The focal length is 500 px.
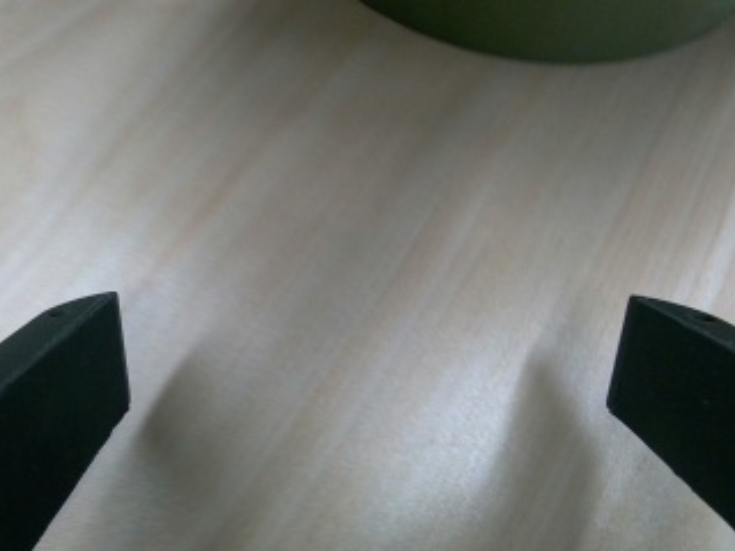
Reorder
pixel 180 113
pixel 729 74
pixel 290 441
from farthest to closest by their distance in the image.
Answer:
1. pixel 729 74
2. pixel 180 113
3. pixel 290 441

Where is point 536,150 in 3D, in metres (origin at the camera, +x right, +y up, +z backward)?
(0.044, 0.033, -0.134)

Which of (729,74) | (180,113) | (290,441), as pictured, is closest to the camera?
(290,441)

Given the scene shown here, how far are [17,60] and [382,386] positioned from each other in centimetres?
13.2

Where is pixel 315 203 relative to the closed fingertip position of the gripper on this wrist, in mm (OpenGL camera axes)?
(-12, 25, -8)

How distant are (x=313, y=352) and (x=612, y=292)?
7.1cm

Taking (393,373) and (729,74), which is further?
(729,74)

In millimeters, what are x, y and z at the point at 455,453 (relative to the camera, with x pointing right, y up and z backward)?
(18, -36, -103)

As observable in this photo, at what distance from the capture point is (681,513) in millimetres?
104

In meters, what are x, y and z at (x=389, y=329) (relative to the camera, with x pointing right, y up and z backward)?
(0.005, -0.012, -0.112)

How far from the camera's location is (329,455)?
101 mm

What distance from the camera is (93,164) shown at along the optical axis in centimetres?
12.0

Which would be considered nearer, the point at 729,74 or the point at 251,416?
the point at 251,416

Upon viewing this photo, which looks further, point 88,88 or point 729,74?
point 729,74

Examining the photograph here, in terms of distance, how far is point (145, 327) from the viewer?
0.348 ft

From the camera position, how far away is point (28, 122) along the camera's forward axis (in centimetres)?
12.2

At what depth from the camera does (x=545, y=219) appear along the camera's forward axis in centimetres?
12.6

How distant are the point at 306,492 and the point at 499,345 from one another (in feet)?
0.169

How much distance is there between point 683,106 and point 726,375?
0.335 feet

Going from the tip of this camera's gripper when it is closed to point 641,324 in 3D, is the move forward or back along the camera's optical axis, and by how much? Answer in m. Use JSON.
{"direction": "back", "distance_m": 0.031}

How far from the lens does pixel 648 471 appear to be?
0.348 ft

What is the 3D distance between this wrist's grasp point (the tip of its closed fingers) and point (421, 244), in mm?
21

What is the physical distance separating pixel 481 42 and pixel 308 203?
69 mm

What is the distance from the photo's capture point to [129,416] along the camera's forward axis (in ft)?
0.325

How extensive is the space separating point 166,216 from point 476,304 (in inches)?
2.98

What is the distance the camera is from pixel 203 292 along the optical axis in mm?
110

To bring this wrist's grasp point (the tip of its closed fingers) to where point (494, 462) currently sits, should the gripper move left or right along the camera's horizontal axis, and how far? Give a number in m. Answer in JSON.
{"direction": "right", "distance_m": 0.026}
